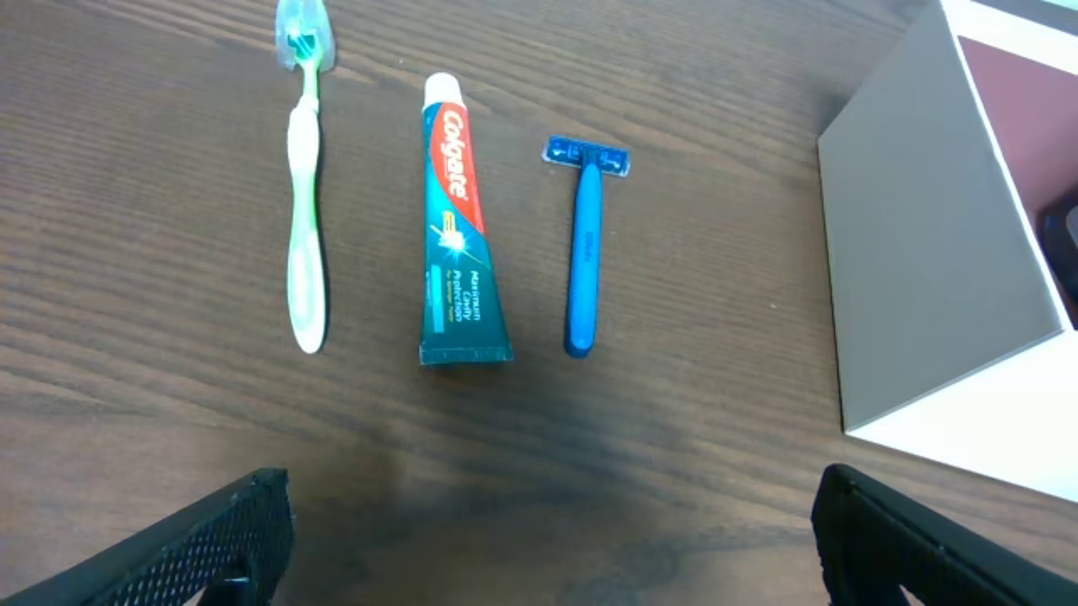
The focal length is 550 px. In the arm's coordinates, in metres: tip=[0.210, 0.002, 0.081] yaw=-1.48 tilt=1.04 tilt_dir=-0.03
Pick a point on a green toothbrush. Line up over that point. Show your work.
Green toothbrush: at (305, 36)
Where the gripper would land: (475, 566)
Offset right in the picture ≈ -0.100 m
Offset up in the picture ≈ 0.224 m
Picture right, in the arm's axes = (cos(yaw), sin(yaw)) = (cos(-1.48), sin(-1.48)) = (0.091, -0.996)
Picture up, in the arm's axes = (-sin(yaw), cos(yaw)) = (0.996, 0.091)
Move = offset right * picture right + offset up * picture up = -0.100 * (0.091, -0.996) + 0.224 * (0.996, 0.091) = (0.214, 0.120) m
Goal = tip + move = (0.210, 0.002) + (0.214, 0.120) = (0.424, 0.122) m
Length of the move = sqrt(0.214^2 + 0.120^2) = 0.245 m
Lined up to begin with (within 0.02 m)? 0.245 >= 0.02, so no
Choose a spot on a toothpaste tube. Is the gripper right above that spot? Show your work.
Toothpaste tube: at (465, 337)
Where the gripper would land: (475, 566)
Offset right in the picture ≈ -0.010 m
Offset up in the picture ≈ 0.076 m
Picture right, in the arm's axes = (cos(yaw), sin(yaw)) = (cos(-1.48), sin(-1.48)) = (0.091, -0.996)
Picture up, in the arm's axes = (-sin(yaw), cos(yaw)) = (0.996, 0.091)
Move = offset right * picture right + offset up * picture up = -0.010 * (0.091, -0.996) + 0.076 * (0.996, 0.091) = (0.075, 0.017) m
Goal = tip + move = (0.210, 0.002) + (0.075, 0.017) = (0.285, 0.019) m
Length of the move = sqrt(0.075^2 + 0.017^2) = 0.077 m
Lined up (within 0.02 m)? 0.077 >= 0.02, so no
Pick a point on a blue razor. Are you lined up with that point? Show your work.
Blue razor: at (600, 160)
Where the gripper would land: (475, 566)
Offset right in the picture ≈ 0.047 m
Offset up in the picture ≈ 0.182 m
Picture right, in the arm's axes = (cos(yaw), sin(yaw)) = (cos(-1.48), sin(-1.48)) = (0.091, -0.996)
Picture up, in the arm's axes = (-sin(yaw), cos(yaw)) = (0.996, 0.091)
Move = offset right * picture right + offset up * picture up = 0.047 * (0.091, -0.996) + 0.182 * (0.996, 0.091) = (0.186, -0.030) m
Goal = tip + move = (0.210, 0.002) + (0.186, -0.030) = (0.396, -0.028) m
Length of the move = sqrt(0.186^2 + (-0.030)^2) = 0.188 m
Lined up (within 0.02 m)? 0.188 >= 0.02, so no
